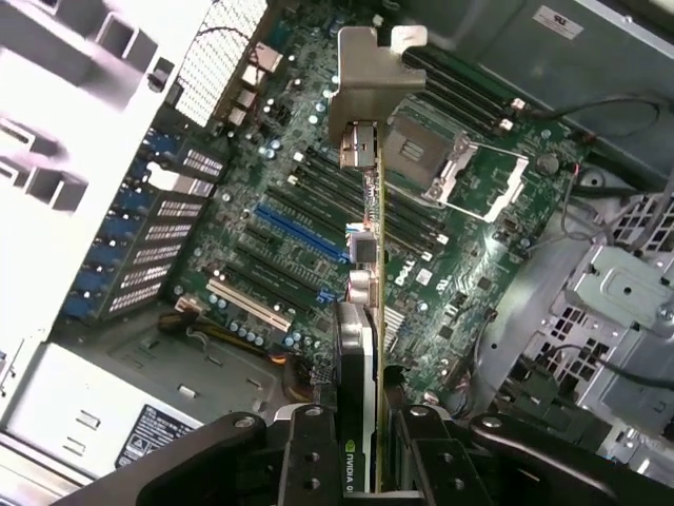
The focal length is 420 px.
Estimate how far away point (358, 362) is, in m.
0.133
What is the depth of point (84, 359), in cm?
25.5
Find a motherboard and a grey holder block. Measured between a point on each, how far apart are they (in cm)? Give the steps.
Motherboard: at (478, 173), depth ≈ 38.2 cm
Grey holder block: at (61, 190), depth ≈ 36.4 cm
Difference in the image plane ≈ 37.6 cm
Depth difference = 38.2 - 36.4 = 1.8 cm
Distance = sqrt(difference in the image plane^2 + depth difference^2) = sqrt(37.6^2 + 1.8^2) = 37.6 cm
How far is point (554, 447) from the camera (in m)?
0.090
